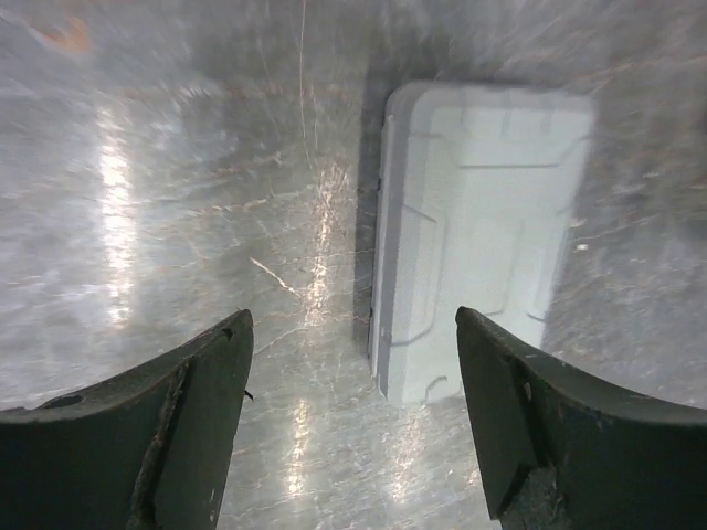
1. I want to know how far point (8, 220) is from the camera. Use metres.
0.209 m
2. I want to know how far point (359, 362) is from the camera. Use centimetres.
31.5 cm
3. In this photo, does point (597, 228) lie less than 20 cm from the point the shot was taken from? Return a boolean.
false
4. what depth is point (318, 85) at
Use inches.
9.1 in
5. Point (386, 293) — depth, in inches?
10.0 in
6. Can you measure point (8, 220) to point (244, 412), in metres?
0.178 m
